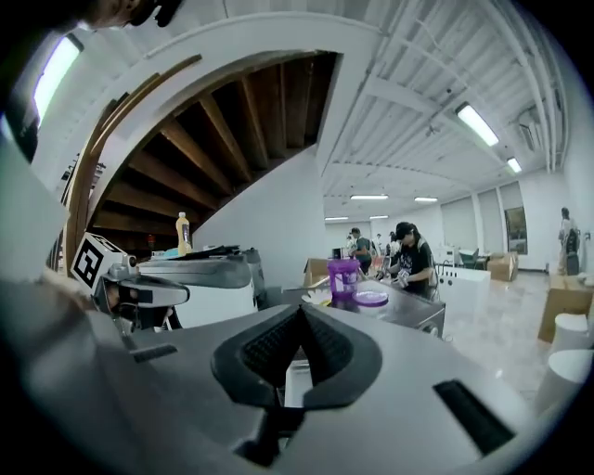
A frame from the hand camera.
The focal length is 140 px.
[request] distance from camera to the point at [200, 246] in feet? No need to be exact. Digits only.
[reply] 5
[request] Guess how far the point at [297, 257] is from the lens. (in feet) No need to be exact. Digits only.
[reply] 6
[request] Measure the straight-line distance from the point at [200, 246] to the point at [329, 215]. (in feet) No need to be exact. Digits only.
[reply] 12
[request] Give me the difference in range between the point at [329, 215] and the point at [240, 150], the first being farther. (in feet) No need to be exact. Digits only.
[reply] 11
[request] Compute the depth of the point at [236, 182] in camera coordinates. (in feet) No need to be exact. Digits only.
[reply] 5
[request] Say the depth of the point at [225, 211]. (in feet) No need to be exact. Digits only.
[reply] 5
